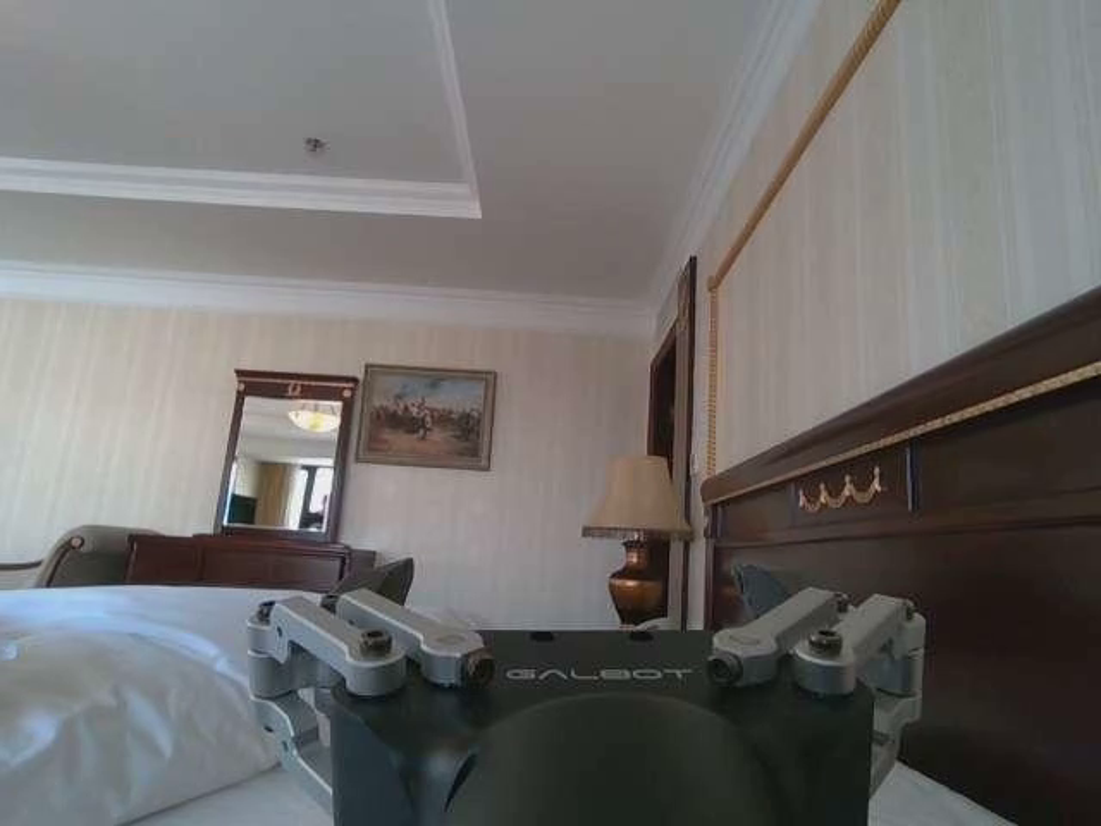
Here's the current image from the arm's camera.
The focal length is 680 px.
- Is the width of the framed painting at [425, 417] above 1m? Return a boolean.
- False
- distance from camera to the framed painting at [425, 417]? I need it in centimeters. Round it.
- 401cm
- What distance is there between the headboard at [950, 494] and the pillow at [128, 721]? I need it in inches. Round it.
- 42in
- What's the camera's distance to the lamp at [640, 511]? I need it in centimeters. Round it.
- 252cm
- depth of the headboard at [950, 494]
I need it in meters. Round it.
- 0.89m
